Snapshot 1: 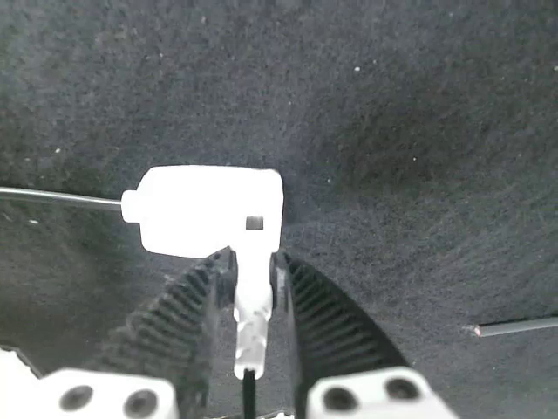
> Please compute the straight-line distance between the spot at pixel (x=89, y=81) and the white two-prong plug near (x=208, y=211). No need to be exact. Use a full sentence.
A straight line from the spot at pixel (x=89, y=81) to the white two-prong plug near (x=208, y=211) would be 54 millimetres long.
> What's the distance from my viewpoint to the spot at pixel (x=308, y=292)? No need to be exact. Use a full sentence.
The estimated depth of the spot at pixel (x=308, y=292) from the camera is 107 millimetres.
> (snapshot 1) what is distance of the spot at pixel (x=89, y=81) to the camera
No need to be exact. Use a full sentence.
In camera coordinates, the spot at pixel (x=89, y=81) has a depth of 119 millimetres.
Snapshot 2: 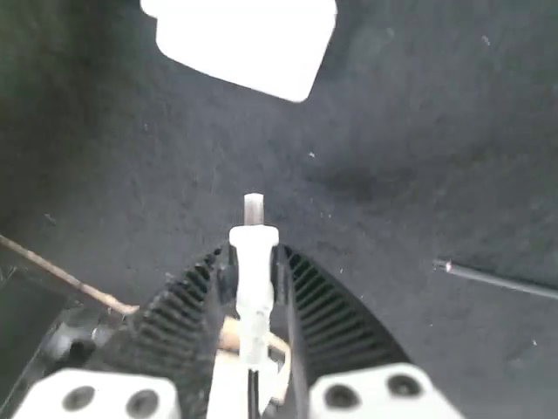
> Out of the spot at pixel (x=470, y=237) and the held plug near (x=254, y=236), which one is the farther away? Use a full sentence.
Of the spot at pixel (x=470, y=237) and the held plug near (x=254, y=236), the more distant from the viewpoint is the spot at pixel (x=470, y=237).
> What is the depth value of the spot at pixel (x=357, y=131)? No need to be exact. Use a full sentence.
Relative to the camera, the spot at pixel (x=357, y=131) sits at a depth of 152 millimetres.
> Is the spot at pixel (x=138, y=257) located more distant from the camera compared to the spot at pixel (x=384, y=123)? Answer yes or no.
yes
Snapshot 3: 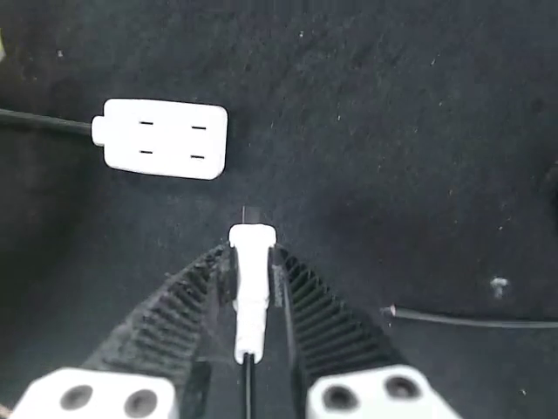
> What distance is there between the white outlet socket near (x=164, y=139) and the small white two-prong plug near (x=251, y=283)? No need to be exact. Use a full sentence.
The vector from the white outlet socket near (x=164, y=139) to the small white two-prong plug near (x=251, y=283) has a length of 72 millimetres.
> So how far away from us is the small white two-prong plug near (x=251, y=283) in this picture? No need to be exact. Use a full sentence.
The small white two-prong plug near (x=251, y=283) sits 126 millimetres from the camera.
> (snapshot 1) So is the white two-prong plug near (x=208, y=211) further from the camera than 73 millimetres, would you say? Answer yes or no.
yes
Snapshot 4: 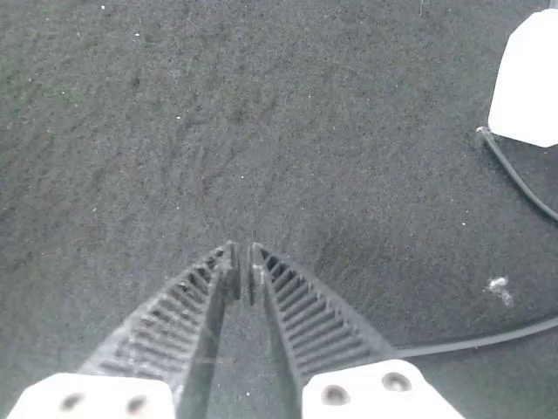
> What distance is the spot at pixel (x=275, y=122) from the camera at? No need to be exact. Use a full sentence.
The camera sees the spot at pixel (x=275, y=122) at a depth of 176 millimetres.
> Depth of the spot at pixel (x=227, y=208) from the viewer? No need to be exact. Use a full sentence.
From the viewpoint of this photo, the spot at pixel (x=227, y=208) is 170 millimetres away.
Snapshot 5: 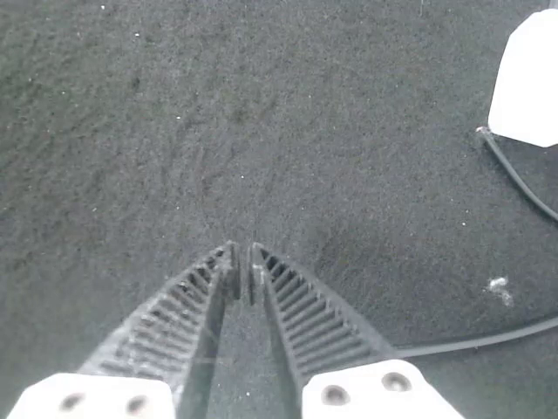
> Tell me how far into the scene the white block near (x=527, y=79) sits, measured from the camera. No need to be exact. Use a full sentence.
The photo places the white block near (x=527, y=79) at a depth of 165 millimetres.
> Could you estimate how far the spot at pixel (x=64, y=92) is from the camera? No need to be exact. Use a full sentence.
In camera coordinates, the spot at pixel (x=64, y=92) has a depth of 182 millimetres.
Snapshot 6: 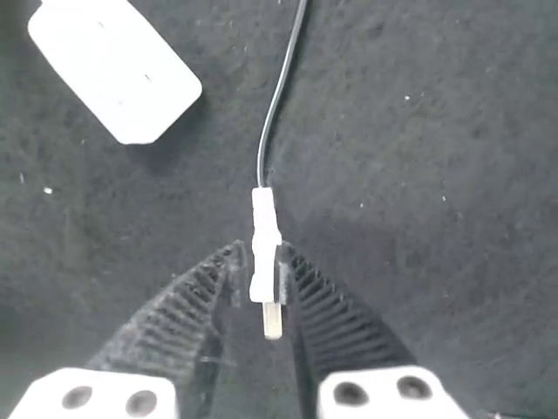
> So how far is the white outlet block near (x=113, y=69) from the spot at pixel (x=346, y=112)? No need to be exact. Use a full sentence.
distance from the white outlet block near (x=113, y=69) to the spot at pixel (x=346, y=112) is roughly 78 millimetres
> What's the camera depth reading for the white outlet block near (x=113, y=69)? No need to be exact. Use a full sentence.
The white outlet block near (x=113, y=69) lies at roughly 122 millimetres from the camera.
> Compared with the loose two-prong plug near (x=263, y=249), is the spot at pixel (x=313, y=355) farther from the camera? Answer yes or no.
no
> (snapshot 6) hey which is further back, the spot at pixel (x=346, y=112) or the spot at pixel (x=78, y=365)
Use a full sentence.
Between the spot at pixel (x=346, y=112) and the spot at pixel (x=78, y=365), the greater distance from the camera belongs to the spot at pixel (x=78, y=365).
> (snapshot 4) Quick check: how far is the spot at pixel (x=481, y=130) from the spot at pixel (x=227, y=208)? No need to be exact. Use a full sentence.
Measured point to point, the spot at pixel (x=481, y=130) and the spot at pixel (x=227, y=208) are 115 millimetres apart.
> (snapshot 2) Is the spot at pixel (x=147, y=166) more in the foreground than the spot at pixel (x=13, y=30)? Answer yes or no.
no
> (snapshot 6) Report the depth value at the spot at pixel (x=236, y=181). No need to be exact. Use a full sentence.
Looking through the camera, the spot at pixel (x=236, y=181) is about 149 millimetres away.
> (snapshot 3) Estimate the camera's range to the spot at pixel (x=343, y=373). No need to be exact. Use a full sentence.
Seen from the camera, the spot at pixel (x=343, y=373) lies at a depth of 80 millimetres.
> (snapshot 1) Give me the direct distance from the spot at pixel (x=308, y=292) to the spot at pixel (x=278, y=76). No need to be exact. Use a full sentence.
The distance of the spot at pixel (x=308, y=292) from the spot at pixel (x=278, y=76) is about 63 millimetres.
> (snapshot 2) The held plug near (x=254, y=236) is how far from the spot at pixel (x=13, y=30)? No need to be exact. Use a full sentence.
The straight-line distance between the spot at pixel (x=13, y=30) and the held plug near (x=254, y=236) is 114 millimetres.
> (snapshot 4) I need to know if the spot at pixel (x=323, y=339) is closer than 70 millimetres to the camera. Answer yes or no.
no
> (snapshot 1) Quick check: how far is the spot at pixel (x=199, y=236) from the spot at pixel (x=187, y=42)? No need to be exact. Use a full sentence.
A straight line from the spot at pixel (x=199, y=236) to the spot at pixel (x=187, y=42) would be 64 millimetres long.
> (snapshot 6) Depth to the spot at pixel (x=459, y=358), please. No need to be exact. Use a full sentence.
The z-distance from the camera to the spot at pixel (x=459, y=358) is 164 millimetres.
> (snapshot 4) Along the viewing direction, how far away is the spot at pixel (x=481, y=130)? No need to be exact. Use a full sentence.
Seen from the camera, the spot at pixel (x=481, y=130) lies at a depth of 172 millimetres.
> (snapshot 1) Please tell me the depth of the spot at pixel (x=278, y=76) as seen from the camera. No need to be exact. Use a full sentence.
Looking through the camera, the spot at pixel (x=278, y=76) is about 117 millimetres away.
